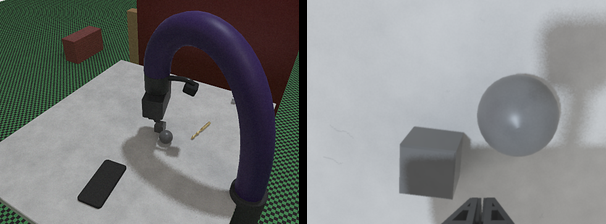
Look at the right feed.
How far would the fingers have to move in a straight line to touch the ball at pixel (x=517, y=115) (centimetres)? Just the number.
4.6
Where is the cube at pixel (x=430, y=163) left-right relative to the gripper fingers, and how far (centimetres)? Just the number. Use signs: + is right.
-3.0
